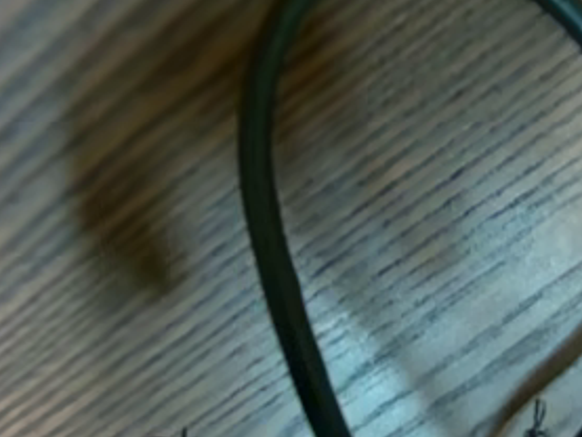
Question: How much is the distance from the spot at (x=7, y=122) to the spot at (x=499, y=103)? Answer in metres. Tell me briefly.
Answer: Straight line: 0.075 m.

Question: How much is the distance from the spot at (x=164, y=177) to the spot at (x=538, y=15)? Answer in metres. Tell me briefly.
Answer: Straight line: 0.063 m.

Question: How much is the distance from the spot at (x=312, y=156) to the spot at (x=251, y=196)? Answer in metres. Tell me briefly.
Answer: Straight line: 0.012 m.

